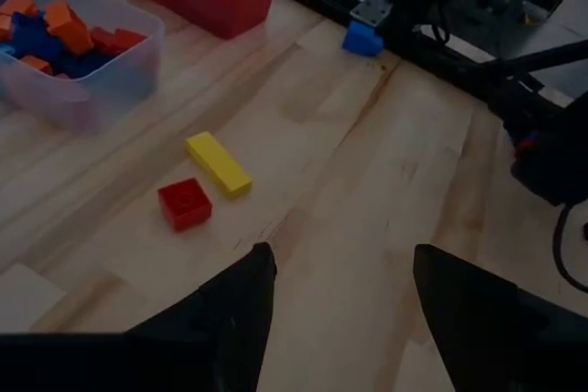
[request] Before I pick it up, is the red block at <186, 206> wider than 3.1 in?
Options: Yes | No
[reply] No
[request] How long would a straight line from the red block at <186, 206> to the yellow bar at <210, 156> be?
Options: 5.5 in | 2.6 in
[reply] 2.6 in
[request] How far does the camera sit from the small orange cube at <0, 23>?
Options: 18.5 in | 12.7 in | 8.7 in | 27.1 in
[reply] 12.7 in
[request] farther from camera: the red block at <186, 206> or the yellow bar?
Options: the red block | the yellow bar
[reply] the yellow bar
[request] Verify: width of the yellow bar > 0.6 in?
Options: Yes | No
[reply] Yes
